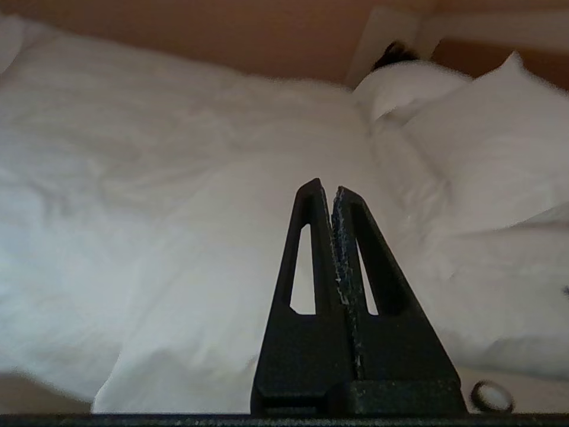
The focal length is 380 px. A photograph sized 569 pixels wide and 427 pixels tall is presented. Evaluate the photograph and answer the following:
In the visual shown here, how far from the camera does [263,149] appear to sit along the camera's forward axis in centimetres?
82.0

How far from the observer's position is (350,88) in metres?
2.739

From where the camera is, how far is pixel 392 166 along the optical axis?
1.073m

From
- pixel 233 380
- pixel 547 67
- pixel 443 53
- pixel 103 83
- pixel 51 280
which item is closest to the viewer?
pixel 233 380

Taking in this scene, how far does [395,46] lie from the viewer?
2.224m

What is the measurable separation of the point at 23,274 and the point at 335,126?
0.882 m

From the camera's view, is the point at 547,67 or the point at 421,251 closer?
the point at 421,251

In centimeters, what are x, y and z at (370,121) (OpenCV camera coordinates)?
(30.7, -33.1, 136.2)

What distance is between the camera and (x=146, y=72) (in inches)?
63.04

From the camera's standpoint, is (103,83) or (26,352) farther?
(103,83)

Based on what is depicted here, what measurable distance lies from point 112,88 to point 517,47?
4.602ft

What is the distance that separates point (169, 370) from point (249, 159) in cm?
40.9

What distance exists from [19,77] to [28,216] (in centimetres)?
78.3

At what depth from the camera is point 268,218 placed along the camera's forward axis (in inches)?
24.58

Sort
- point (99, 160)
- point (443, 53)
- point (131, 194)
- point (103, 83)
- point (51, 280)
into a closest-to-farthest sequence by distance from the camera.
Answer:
point (51, 280)
point (131, 194)
point (99, 160)
point (103, 83)
point (443, 53)

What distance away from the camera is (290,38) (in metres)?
2.610

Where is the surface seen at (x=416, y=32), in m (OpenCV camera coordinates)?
(0.892, -1.217, 2.529)

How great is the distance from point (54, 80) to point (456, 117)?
4.006 feet

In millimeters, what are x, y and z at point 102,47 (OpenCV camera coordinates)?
(-855, -783, 1833)

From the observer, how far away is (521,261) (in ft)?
2.363

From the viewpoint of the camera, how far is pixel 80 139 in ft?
2.937

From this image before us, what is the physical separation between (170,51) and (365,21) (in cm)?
135.3

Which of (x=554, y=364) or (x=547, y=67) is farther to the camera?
(x=547, y=67)
